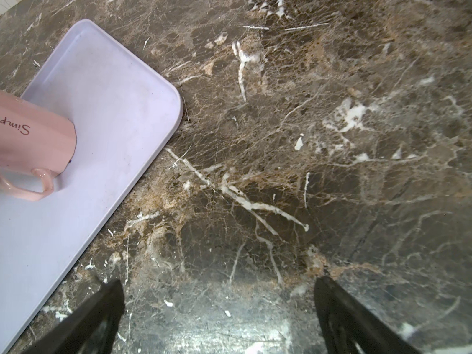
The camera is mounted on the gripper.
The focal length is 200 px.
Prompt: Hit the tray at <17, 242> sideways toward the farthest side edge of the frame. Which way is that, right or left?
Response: Right.

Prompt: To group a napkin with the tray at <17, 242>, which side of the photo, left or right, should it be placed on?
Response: Left.

